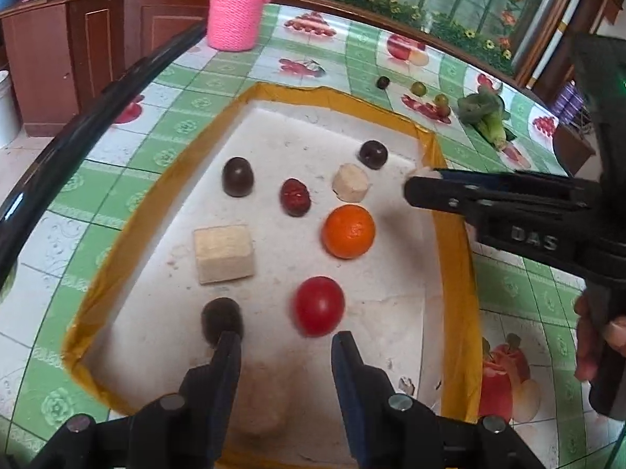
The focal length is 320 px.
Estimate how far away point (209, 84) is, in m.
0.33
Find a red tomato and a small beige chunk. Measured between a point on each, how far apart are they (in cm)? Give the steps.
Red tomato: pixel (320, 299), depth ≈ 16.6 cm
Small beige chunk: pixel (224, 249), depth ≈ 16.7 cm
Gap across the image ≈ 5.6 cm
Depth gap = 16.7 - 16.6 = 0.1 cm
Distance = sqrt(gap across the image^2 + depth gap^2) = sqrt(5.6^2 + 0.1^2) = 5.6 cm
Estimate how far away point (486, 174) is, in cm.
17.1
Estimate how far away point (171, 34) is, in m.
1.04
